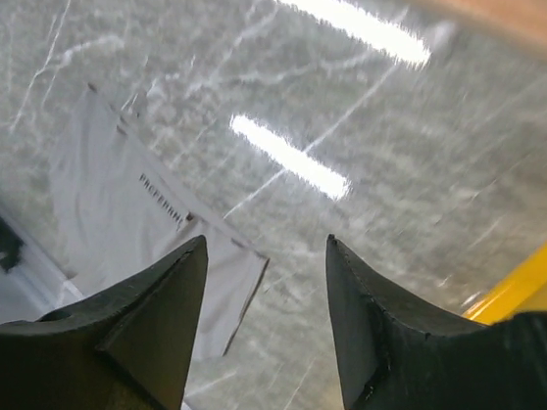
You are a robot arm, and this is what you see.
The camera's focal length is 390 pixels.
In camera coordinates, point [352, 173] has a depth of 28.7 centimeters.
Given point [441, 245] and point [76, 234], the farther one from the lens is point [76, 234].
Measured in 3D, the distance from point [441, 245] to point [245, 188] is 16.4 centimeters.
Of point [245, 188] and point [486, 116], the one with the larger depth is point [245, 188].
